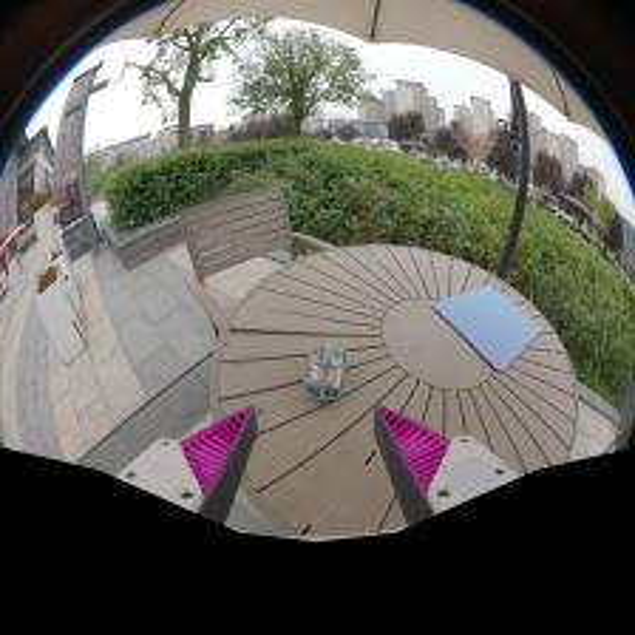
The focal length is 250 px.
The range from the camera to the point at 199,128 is 353 centimeters.
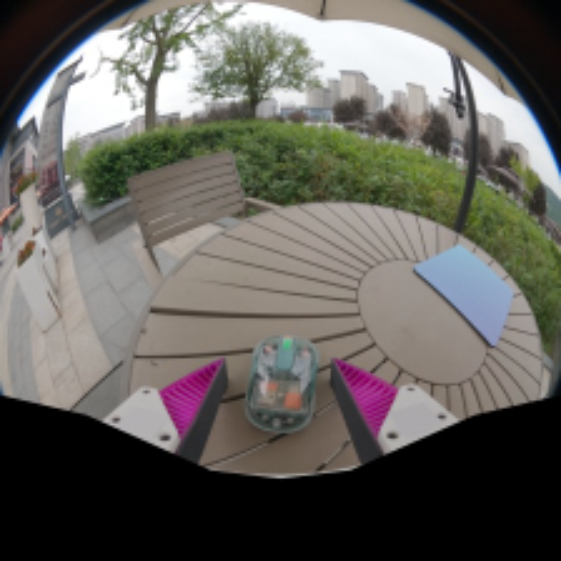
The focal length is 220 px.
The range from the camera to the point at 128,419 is 6 centimeters.
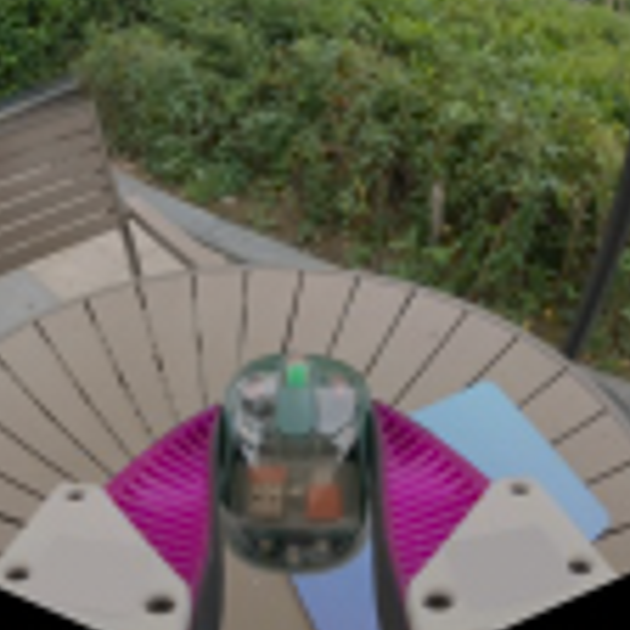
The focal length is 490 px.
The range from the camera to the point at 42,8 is 244 centimeters.
